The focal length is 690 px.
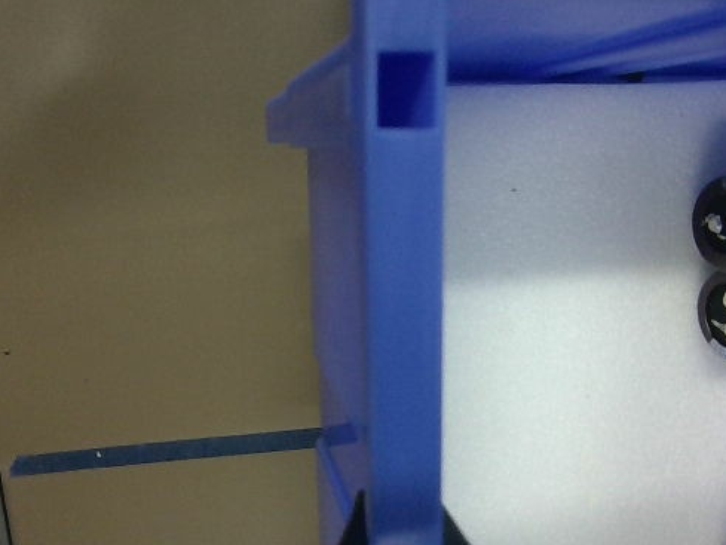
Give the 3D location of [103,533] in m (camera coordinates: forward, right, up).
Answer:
(0.336, -0.129, -0.130)

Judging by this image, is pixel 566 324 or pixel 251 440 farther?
pixel 251 440

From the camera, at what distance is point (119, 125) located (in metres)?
0.32

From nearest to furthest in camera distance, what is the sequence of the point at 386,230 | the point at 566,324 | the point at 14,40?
the point at 386,230 → the point at 566,324 → the point at 14,40

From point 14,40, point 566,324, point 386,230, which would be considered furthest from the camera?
point 14,40

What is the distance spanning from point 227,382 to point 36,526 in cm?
12.0

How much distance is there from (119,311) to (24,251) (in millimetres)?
52

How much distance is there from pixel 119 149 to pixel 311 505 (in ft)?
0.64

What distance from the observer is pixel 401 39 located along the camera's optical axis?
0.09 meters

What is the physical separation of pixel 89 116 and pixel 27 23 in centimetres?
4.9

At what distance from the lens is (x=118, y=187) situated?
1.046 ft

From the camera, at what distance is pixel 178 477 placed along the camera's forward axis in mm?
335

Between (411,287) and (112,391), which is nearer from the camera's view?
(411,287)

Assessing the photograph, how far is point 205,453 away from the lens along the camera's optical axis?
335 mm

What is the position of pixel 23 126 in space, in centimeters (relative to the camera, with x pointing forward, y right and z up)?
(31.3, -15.6, 6.7)

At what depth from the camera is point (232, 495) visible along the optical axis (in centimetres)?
33.8

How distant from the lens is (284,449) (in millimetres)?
337

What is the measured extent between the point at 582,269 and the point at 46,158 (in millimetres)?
241

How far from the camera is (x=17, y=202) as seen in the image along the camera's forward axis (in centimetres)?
31.6

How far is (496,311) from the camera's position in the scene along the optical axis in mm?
229

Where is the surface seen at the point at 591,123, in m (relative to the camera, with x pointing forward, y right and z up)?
(0.222, 0.073, 0.048)

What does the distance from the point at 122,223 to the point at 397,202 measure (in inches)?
10.09

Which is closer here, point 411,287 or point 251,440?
point 411,287
